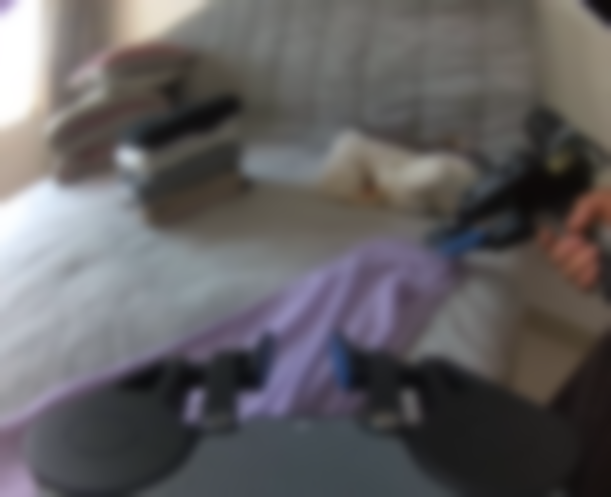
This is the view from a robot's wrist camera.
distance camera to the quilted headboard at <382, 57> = 51 centimeters.
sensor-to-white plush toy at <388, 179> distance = 42 centimeters.
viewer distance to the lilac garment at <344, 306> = 23 centimeters.
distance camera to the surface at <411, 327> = 21 centimeters.
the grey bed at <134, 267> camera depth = 29 centimeters.
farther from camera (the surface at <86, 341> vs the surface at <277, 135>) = The surface at <277, 135>.
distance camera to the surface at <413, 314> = 22 centimeters.
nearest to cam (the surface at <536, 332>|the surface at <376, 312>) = The surface at <376, 312>.
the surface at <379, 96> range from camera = 55 centimeters.
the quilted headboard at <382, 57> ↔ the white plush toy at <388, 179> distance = 37 centimeters.
